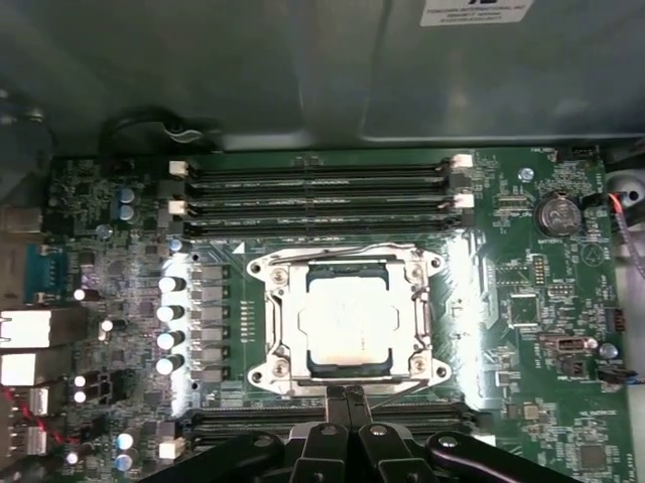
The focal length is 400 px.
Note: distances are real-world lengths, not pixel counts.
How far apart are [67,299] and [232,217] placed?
3.82 inches

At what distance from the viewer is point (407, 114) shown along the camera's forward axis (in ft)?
0.597

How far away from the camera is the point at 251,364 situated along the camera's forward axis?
20.4 centimetres

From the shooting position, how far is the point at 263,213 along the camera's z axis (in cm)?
21.1

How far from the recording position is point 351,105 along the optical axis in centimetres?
17.3

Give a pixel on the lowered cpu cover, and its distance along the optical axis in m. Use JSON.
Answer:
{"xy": [415, 317], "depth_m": 0.201}

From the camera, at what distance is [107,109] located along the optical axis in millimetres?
170

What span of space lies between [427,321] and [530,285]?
6.0 centimetres

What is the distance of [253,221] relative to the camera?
0.212 meters

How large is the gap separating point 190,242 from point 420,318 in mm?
126

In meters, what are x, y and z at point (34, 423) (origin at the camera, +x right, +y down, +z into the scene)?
(-0.137, 0.084, 0.187)

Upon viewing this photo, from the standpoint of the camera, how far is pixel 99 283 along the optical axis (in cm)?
21.0

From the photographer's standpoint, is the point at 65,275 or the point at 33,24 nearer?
the point at 33,24

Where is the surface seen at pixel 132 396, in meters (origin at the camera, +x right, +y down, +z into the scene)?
(-0.098, 0.078, 0.203)

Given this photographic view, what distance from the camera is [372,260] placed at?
0.675 feet

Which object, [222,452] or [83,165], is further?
[83,165]

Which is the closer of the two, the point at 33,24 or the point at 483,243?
the point at 33,24

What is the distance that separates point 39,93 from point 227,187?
3.49 inches
